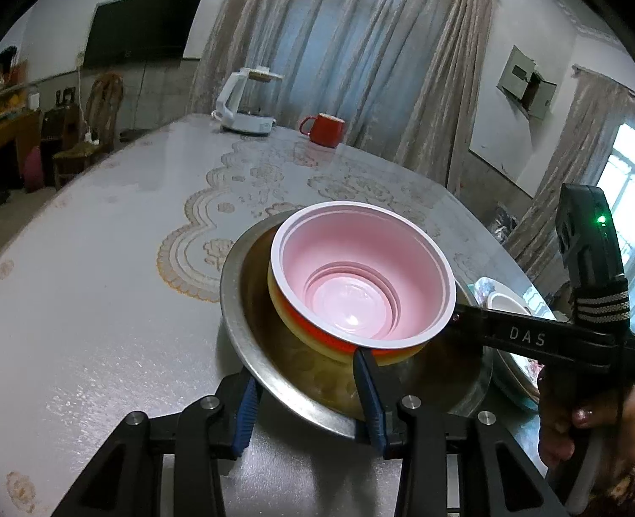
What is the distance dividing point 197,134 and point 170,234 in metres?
0.399

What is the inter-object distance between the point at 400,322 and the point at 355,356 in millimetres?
74

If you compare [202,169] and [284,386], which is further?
[202,169]

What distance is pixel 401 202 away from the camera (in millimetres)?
527

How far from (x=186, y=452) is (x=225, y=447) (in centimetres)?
1.2

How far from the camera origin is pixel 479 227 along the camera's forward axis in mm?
674

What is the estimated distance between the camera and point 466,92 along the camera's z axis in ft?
4.570

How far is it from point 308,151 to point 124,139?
169.6 cm

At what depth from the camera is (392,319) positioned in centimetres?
17.7

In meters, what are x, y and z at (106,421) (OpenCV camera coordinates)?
(-0.114, 0.084, 0.083)

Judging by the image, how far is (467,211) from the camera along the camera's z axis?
774mm

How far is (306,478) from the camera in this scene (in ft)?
0.336

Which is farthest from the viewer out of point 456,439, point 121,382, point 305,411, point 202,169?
point 202,169

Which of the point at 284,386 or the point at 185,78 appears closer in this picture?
the point at 284,386

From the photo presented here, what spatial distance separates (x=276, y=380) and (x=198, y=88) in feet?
6.570

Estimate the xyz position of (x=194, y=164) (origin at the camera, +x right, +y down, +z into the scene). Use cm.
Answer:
(-19.1, -15.3, 36.0)

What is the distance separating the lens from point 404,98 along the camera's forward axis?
5.272 ft

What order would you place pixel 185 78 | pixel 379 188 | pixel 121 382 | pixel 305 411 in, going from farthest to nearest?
pixel 185 78, pixel 379 188, pixel 121 382, pixel 305 411

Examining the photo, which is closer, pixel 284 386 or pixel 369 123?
pixel 284 386

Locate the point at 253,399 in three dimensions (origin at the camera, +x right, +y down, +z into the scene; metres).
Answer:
(-0.025, 0.054, 0.088)

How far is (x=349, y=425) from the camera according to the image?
0.278 feet

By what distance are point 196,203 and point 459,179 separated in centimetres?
202.4

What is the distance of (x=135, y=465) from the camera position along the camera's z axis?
0.127 ft
